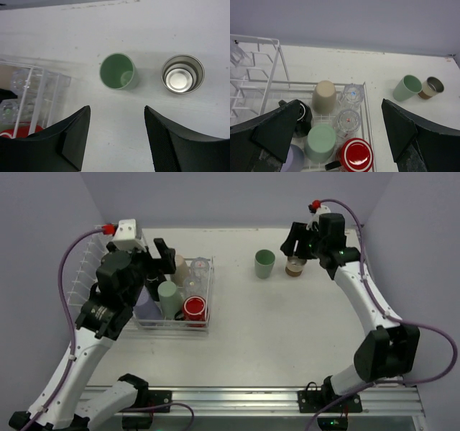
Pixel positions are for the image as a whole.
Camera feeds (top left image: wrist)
Prompt: how far do I still have to push forward to be even with the silver cup at <182, 74>
No need to be exact.
Response: 17 centimeters.

Prompt: Looking at the image, how far left or right of the fingertips is the silver cup at <182, 74>? No need to be exact.
Response: Right 16 centimeters.

Prompt: What is the projected distance from the fingertips to the green cup at <118, 71> along the approach direction? No need to be exact.
Response: 19 centimeters.

